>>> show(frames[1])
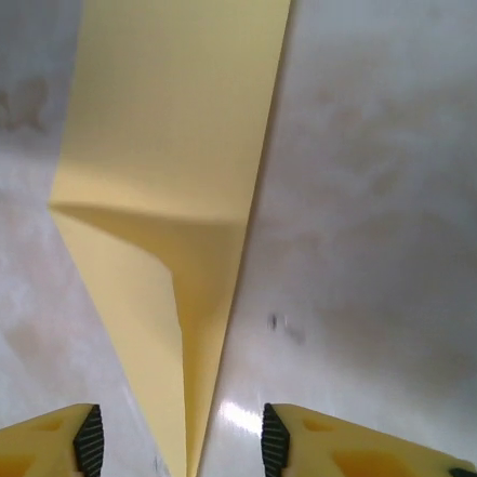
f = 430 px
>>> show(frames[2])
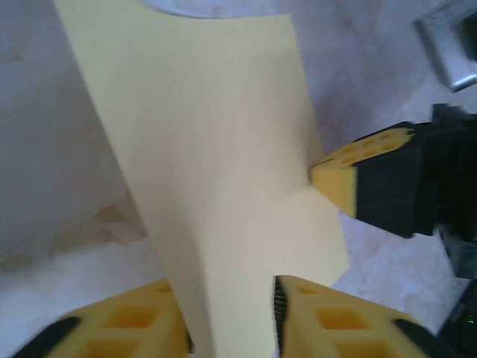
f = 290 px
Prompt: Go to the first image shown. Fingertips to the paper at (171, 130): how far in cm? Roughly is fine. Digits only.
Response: 11

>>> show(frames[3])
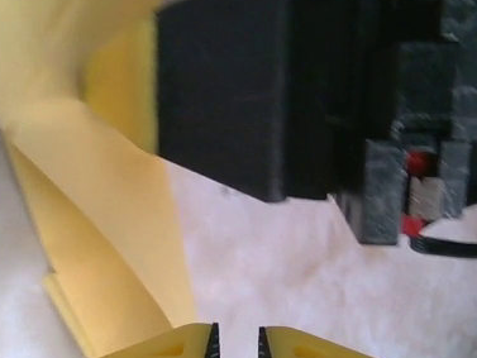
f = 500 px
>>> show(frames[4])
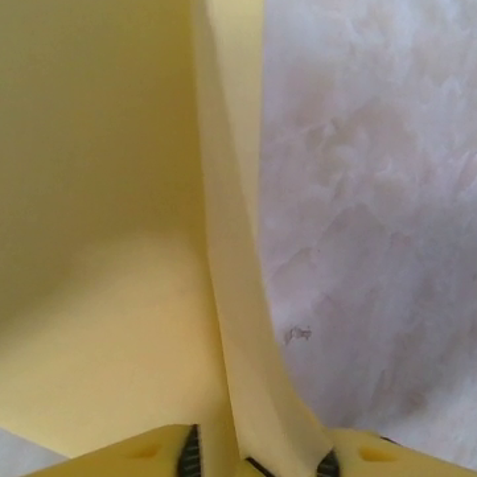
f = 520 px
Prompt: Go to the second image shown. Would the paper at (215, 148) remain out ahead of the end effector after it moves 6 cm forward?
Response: Yep.

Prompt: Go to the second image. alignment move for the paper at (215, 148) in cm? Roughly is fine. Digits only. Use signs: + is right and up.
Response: -1, 2

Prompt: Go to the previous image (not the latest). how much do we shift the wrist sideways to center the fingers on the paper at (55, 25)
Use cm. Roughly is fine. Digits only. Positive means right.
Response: -6

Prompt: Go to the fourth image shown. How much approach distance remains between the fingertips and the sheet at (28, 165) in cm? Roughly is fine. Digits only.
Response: 4

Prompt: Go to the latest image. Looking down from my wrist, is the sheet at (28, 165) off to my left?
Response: Yep.

